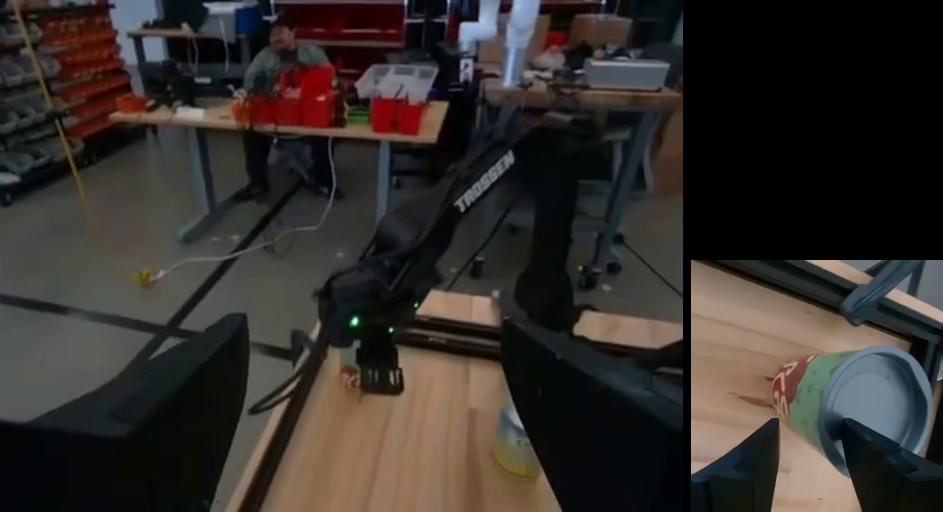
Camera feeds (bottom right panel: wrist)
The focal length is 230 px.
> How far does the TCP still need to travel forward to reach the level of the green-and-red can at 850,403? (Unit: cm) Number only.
0.5
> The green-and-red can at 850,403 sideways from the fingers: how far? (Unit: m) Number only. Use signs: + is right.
0.018
